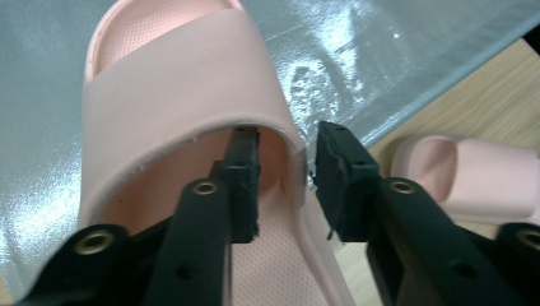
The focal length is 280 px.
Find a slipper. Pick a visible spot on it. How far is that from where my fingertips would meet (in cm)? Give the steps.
Where the fingertips would meet: pixel (282, 141), depth ≈ 10.8 cm
Slipper: pixel (476, 175), depth ≈ 29.6 cm
Forward = object depth - fingertip depth = 29.6 - 10.8 = 18.8 cm
Right of the fingertips ≈ 21.9 cm
Down from the fingertips ≈ 2.9 cm
Distance = √(forward² + right² + down²) = √(18.8² + 21.9² + 2.9²) = 29.0 cm
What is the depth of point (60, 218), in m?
0.300
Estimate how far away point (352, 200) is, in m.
0.086
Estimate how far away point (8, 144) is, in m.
0.311
